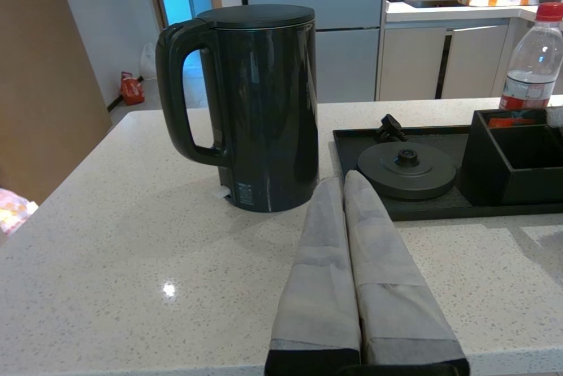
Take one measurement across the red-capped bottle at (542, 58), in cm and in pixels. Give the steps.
Actual size ≈ 6.2 cm
Edge pixels: (514, 50), (560, 64)
Size in pixels = √((560 - 514)² + (64 - 50)²) = 48 px
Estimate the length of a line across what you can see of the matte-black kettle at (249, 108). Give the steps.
Actual size ≈ 17.4 cm
Edge pixels: (163, 111), (317, 107)
Size in pixels = √((317 - 163)² + (111 - 107)²) = 154 px
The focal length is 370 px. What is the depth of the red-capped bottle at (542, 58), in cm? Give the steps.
Depth = focal length · actual size / size in pixels = 370 · 6.2 / 48 = 47.8 cm
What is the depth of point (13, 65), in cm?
182.1
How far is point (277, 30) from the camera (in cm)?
36.1
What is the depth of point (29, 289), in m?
0.386
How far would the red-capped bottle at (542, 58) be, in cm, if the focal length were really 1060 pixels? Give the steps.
Depth = focal length · actual size / size in pixels = 1060 · 6.2 / 48 = 136.9 cm
